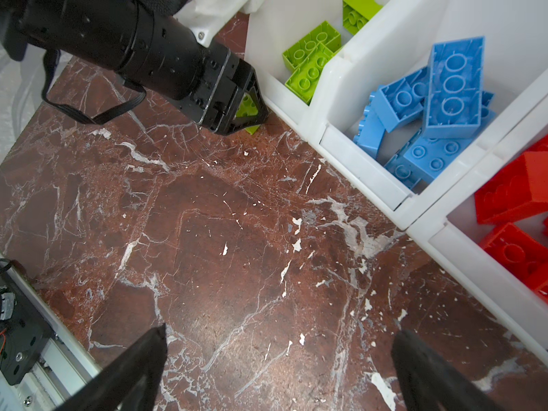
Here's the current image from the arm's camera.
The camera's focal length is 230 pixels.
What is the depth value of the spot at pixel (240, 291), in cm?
Roughly 24.5 centimeters.
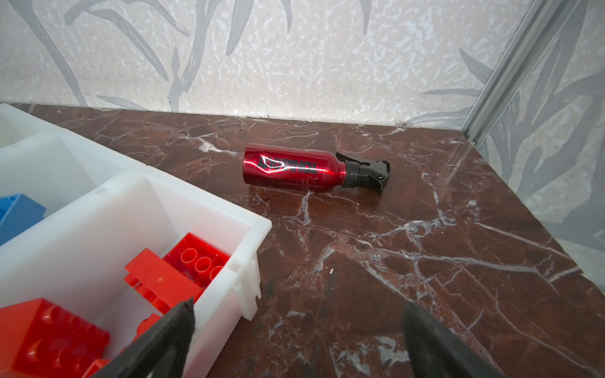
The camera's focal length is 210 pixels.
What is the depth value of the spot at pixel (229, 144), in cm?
Roughly 34.2 centimeters.
